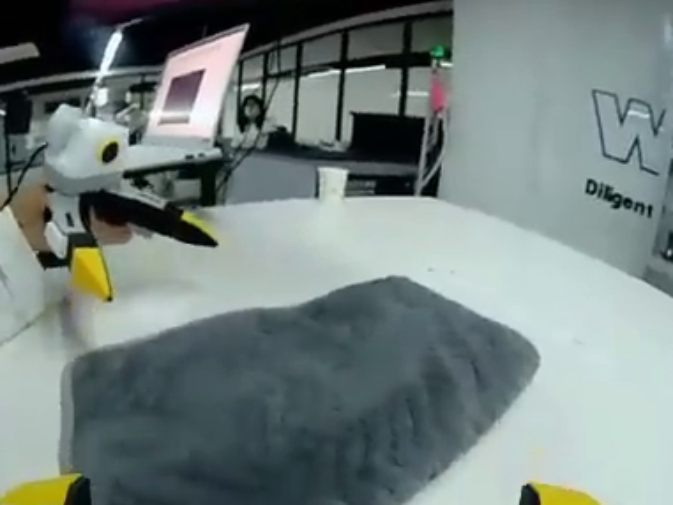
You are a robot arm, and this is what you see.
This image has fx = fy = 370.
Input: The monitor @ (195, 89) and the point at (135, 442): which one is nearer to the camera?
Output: the point at (135, 442)
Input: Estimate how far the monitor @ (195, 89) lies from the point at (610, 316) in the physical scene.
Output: 832 millimetres
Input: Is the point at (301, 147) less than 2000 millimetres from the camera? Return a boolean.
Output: false
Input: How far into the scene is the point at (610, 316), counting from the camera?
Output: 457 millimetres
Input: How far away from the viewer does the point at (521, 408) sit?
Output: 250 millimetres
